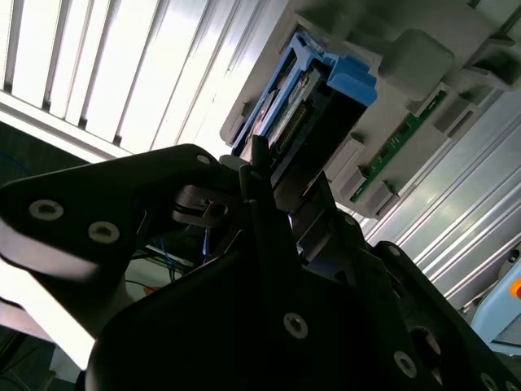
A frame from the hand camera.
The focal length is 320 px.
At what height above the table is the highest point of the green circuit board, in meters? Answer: 0.028 meters
